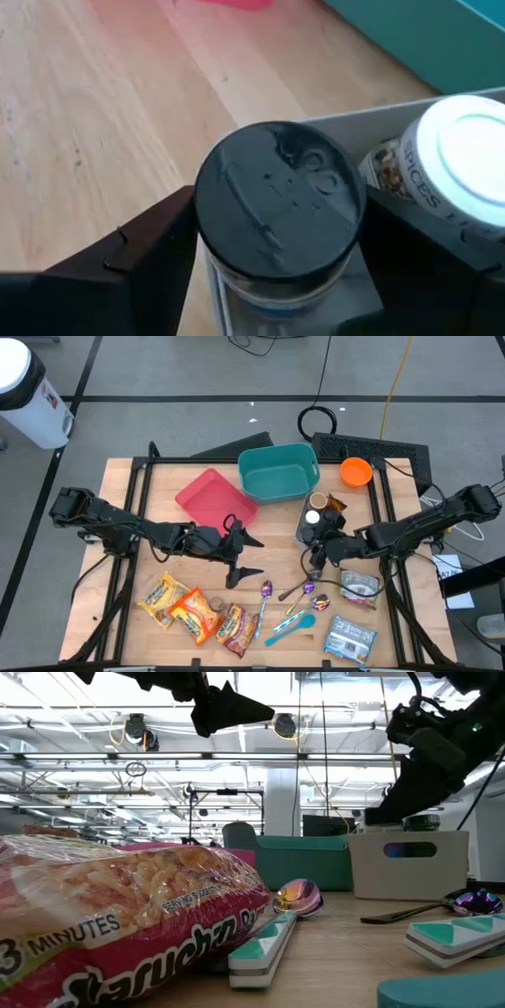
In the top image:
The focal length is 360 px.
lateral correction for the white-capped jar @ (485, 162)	Right.
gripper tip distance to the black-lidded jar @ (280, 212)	2.2 cm.
